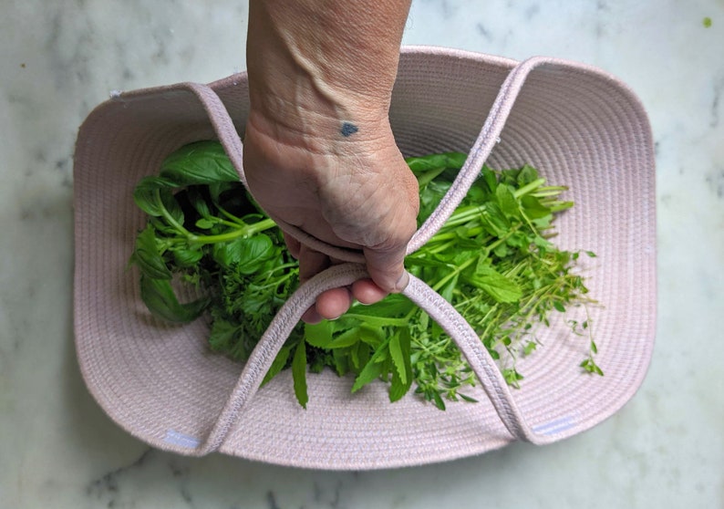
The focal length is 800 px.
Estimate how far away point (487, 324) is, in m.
0.535
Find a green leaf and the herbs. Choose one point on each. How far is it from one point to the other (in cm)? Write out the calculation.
Green leaf: at (199, 164), depth ~ 48.7 cm
Herbs: at (376, 335), depth ~ 49.3 cm
Gap in the image plane ~ 15.1 cm
Depth gap = 49.3 - 48.7 = 0.6 cm
Straight-line distance = sqrt(gap in the image plane**2 + depth gap**2) = sqrt(15.1**2 + 0.6**2) = 15.1 cm
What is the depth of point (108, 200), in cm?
54.5
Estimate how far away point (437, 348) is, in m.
0.526
